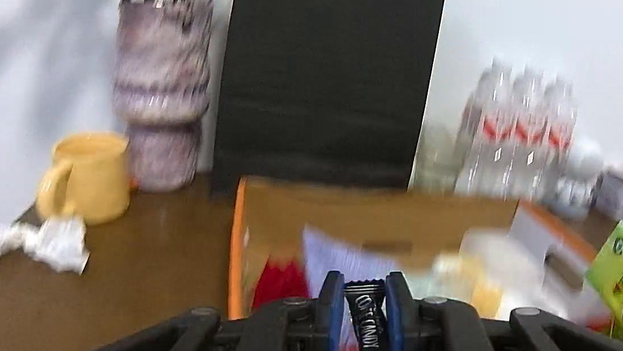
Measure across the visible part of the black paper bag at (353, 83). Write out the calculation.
True span ≈ 25.4 cm
Edge pixels: (223, 62), (426, 96)
Span in pixels = √((426 − 223)² + (96 − 62)²) = 206 px
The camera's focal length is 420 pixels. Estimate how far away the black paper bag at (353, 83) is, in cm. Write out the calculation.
Depth = focal length × true span ÷ span in pixels = 420 × 25.4 ÷ 206 = 51.8 cm
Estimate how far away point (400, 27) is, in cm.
49.5
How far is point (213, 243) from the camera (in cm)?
42.7
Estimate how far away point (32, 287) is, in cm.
28.4
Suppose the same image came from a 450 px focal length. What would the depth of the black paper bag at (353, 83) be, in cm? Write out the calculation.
Depth = focal length × true span ÷ span in pixels = 450 × 25.4 ÷ 206 = 55.5 cm
